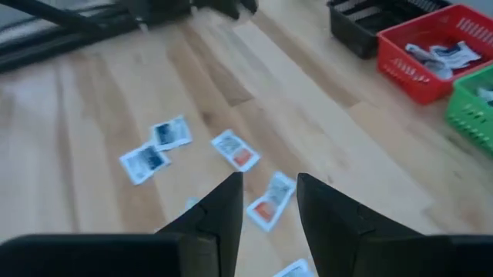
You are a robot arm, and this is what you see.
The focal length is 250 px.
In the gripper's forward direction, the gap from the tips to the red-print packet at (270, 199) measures 13.8cm.
